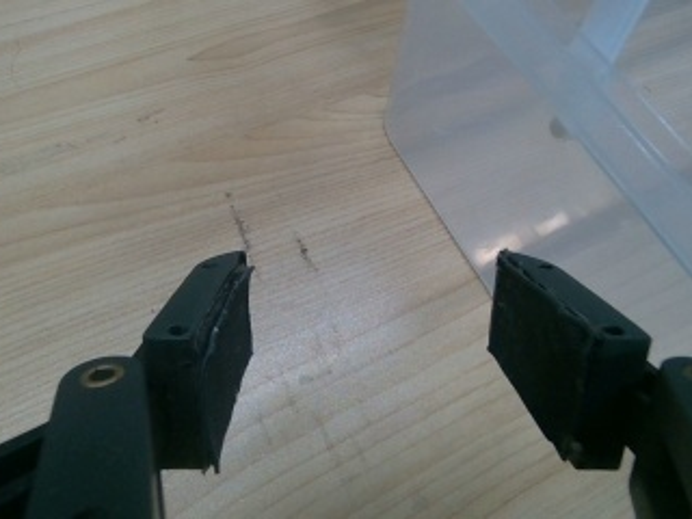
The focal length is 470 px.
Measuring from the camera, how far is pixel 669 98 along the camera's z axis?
0.243m

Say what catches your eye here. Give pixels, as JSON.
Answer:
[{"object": "clear box", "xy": [578, 152]}]

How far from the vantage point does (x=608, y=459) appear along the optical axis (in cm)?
7.6

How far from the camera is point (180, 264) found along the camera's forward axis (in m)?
0.187

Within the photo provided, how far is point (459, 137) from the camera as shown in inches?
6.90

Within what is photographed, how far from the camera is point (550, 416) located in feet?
0.268

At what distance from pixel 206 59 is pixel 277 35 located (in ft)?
0.128

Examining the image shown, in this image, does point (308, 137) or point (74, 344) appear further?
point (308, 137)

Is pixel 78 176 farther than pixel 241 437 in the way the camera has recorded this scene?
Yes

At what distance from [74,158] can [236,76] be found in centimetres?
8.5

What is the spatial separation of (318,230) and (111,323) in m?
0.090

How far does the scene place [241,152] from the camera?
8.30 inches

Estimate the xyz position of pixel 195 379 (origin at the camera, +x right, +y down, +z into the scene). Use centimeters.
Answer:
(-2.2, 1.8, 6.9)

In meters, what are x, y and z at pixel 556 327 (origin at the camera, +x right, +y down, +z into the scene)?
(0.035, 0.011, 0.079)

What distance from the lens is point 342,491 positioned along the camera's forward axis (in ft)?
0.526

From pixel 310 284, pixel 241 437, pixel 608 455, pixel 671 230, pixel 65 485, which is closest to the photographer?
pixel 65 485

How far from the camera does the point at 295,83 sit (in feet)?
0.751
